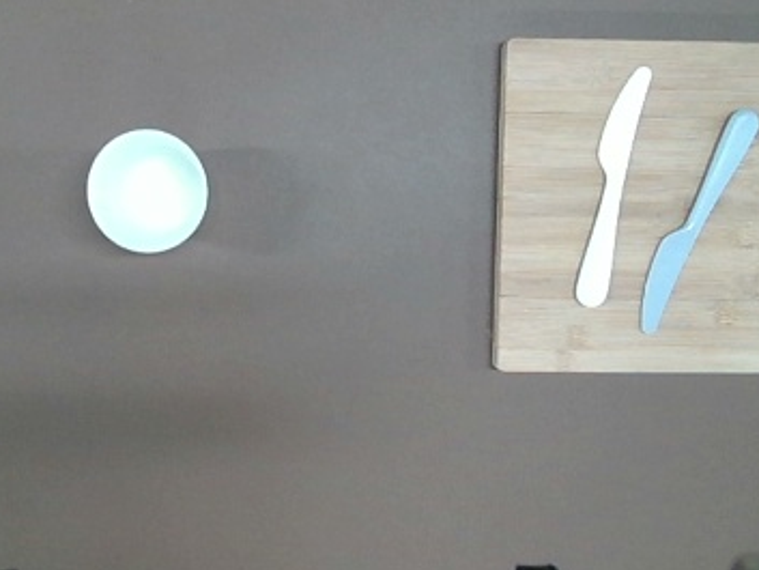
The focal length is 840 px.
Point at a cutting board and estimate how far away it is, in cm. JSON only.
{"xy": [755, 306], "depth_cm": 60.5}
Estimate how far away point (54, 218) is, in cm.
60.0
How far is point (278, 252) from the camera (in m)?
0.605
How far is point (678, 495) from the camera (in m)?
0.625
